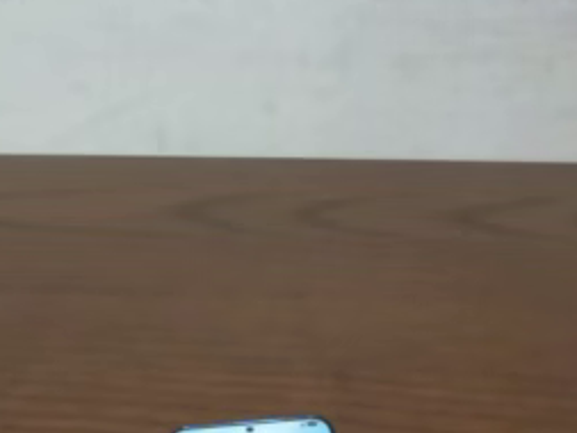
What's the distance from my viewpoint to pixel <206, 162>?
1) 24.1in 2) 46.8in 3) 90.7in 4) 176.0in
1
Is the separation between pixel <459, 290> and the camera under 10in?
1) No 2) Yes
1
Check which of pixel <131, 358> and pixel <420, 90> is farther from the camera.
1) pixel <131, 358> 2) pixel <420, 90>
2
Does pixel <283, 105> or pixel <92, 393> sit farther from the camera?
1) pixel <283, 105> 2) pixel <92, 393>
1
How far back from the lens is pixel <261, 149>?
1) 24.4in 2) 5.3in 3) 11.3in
1
